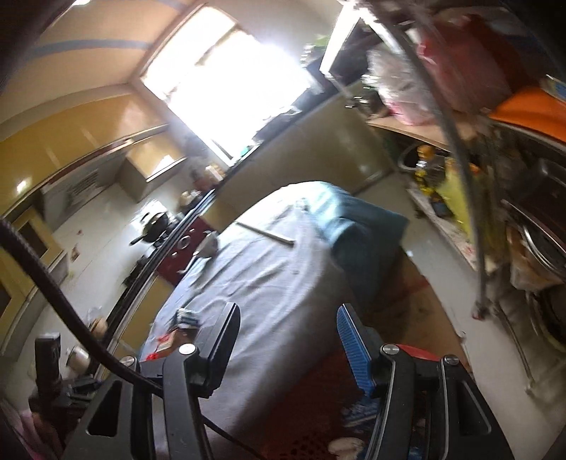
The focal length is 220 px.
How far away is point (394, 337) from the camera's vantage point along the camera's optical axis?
1.063 ft

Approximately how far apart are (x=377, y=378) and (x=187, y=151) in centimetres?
255.0

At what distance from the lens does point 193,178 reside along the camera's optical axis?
6.963ft

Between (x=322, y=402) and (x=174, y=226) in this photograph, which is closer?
(x=322, y=402)

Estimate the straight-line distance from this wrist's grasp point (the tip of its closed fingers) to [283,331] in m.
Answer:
0.128

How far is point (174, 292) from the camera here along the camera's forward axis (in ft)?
2.876

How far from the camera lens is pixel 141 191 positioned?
1.575 meters

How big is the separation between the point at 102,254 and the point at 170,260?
0.723 metres

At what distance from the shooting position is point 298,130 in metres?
1.387

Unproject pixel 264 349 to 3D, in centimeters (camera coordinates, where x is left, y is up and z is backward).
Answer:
(2.6, -12.0, -24.3)

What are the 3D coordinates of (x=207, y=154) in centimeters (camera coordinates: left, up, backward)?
(84.6, 102.3, -208.4)

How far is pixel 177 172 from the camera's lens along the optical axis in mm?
2192

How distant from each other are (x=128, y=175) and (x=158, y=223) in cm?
64.6

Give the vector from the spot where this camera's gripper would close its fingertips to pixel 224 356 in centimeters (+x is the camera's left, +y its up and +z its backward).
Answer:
(2.8, -1.0, 4.5)

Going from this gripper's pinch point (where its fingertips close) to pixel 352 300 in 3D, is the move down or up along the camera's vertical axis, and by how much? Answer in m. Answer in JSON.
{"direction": "down", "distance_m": 0.024}

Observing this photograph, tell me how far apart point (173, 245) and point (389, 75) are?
1.290 metres

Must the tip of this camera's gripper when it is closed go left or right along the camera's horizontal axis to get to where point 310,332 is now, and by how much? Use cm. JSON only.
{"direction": "right", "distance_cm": 2.5}

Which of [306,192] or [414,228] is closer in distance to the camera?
[306,192]

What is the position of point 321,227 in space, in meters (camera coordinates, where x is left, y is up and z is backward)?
(-0.056, 0.035, -0.341)

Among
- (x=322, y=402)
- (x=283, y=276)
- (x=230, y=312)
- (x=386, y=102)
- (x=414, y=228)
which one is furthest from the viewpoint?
(x=414, y=228)

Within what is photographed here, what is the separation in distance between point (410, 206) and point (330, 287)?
1.152m

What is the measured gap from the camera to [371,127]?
80.9 cm

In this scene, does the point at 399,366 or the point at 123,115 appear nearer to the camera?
the point at 399,366

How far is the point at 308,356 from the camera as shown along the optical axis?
0.216 meters

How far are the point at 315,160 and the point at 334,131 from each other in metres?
0.264

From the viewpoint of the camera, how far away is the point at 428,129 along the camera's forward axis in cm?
35.8

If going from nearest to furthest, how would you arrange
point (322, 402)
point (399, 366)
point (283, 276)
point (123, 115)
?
point (399, 366) → point (322, 402) → point (283, 276) → point (123, 115)
